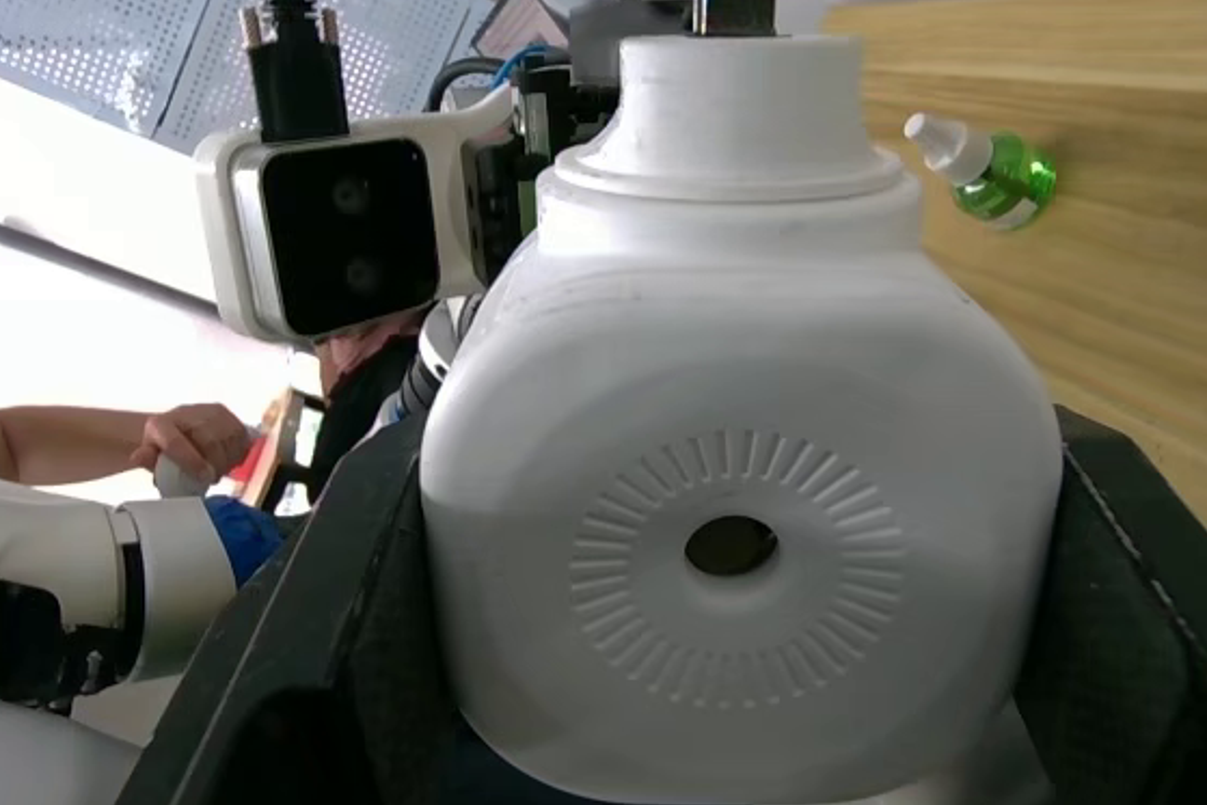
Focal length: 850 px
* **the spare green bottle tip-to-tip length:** 0.079 meters
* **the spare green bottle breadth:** 0.035 meters
